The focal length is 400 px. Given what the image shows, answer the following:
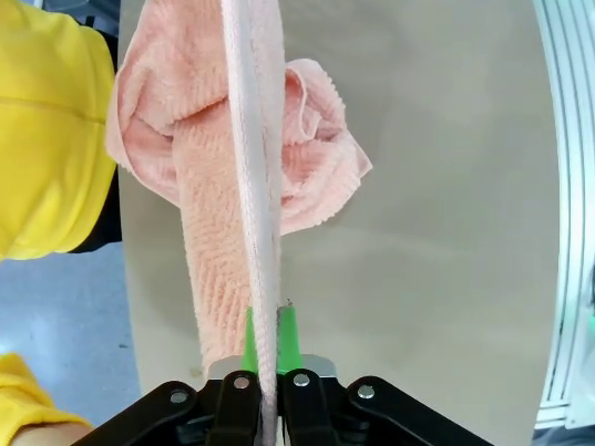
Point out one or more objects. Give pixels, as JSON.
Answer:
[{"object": "towel", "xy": [253, 196]}]

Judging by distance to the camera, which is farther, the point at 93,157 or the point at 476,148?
the point at 93,157

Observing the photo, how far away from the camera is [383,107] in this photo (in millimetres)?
467

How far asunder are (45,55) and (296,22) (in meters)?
0.329

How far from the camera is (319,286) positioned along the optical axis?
1.634 feet

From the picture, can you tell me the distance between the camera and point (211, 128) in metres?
0.366

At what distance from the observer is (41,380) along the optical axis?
1.723 m

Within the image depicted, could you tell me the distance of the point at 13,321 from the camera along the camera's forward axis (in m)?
1.730

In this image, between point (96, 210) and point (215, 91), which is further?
point (96, 210)

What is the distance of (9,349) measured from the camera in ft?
5.767

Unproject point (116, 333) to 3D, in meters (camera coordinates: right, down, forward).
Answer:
(-0.784, 0.486, 1.588)

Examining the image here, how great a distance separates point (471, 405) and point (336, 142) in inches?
15.38

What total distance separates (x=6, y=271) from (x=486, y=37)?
2236mm

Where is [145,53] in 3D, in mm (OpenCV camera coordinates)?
(-144, -164, 345)

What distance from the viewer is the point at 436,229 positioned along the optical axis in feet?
1.531

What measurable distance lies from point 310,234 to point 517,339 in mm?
307

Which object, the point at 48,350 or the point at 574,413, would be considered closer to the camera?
the point at 574,413

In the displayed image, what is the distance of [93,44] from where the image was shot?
0.515 metres
